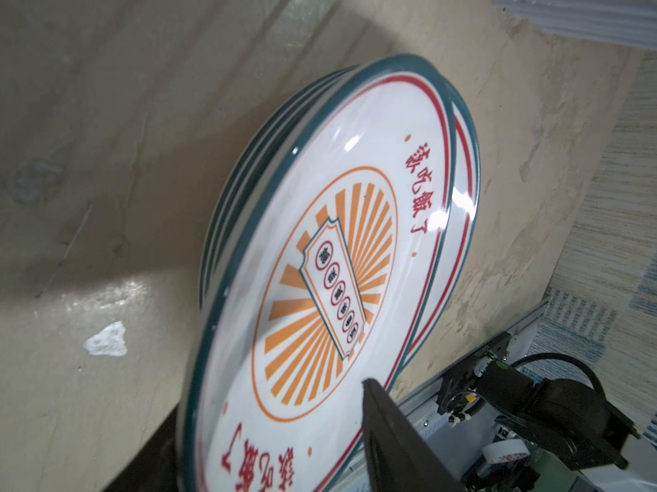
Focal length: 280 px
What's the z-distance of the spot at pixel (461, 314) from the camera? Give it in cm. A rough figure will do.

38

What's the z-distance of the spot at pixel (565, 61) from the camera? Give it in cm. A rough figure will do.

32

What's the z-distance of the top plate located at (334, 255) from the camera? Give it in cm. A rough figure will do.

13

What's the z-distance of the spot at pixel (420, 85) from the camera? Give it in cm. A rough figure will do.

13

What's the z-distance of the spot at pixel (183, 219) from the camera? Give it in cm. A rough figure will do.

12

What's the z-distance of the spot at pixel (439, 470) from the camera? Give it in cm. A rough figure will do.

7

